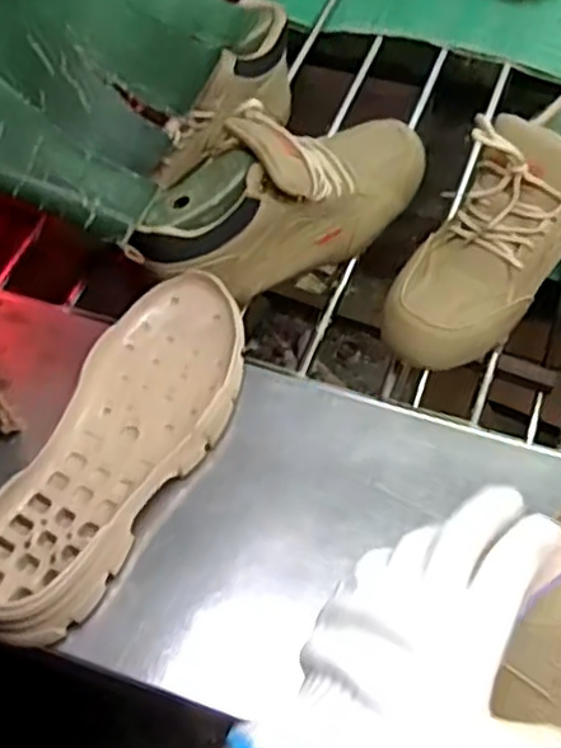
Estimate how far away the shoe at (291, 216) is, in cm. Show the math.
Edges: (406, 124), (237, 303)
Physical size across the line of sight ≈ 19.8 cm
Size in the image = √((406 − 237)² + (303 − 124)²) = 246 px
Focal length ≈ 810 px
Distance from the camera = focal length × physical size / size in the image = 810 × 19.8 / 246 = 65.2 cm
